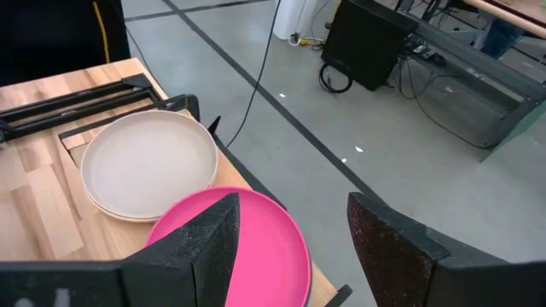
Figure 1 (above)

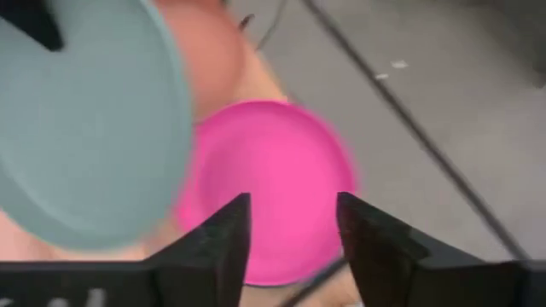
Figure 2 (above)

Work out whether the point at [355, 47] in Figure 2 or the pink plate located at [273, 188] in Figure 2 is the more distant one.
The point at [355, 47] in Figure 2.
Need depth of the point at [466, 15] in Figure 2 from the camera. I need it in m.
Roughly 2.07 m.
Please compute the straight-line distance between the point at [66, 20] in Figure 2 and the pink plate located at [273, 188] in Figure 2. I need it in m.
Roughly 0.23 m.
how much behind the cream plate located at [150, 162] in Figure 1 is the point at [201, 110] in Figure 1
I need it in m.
Roughly 1.56 m.
